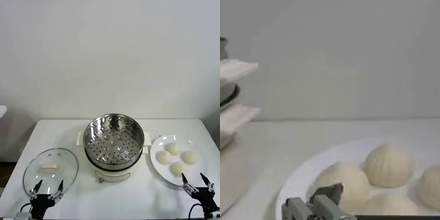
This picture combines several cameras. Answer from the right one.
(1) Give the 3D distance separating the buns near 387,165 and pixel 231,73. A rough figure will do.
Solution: 232 mm.
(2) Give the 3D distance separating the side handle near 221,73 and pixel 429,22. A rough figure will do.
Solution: 423 mm.
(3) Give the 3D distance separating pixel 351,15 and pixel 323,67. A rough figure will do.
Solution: 128 mm.
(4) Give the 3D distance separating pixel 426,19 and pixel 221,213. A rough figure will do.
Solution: 500 mm.
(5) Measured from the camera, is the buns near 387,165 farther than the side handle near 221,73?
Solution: Yes.
